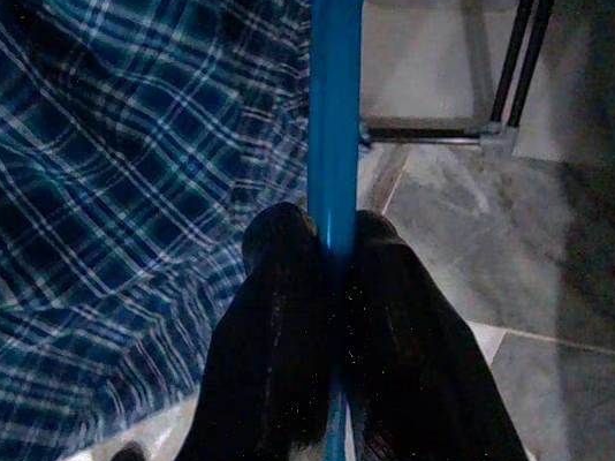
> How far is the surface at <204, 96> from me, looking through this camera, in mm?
160 mm
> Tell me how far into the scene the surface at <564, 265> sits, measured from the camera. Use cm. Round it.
71 cm
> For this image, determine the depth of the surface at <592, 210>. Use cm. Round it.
73 cm
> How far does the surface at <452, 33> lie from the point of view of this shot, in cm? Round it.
84 cm
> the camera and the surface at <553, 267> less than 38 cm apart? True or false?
False
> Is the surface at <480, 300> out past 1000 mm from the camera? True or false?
False
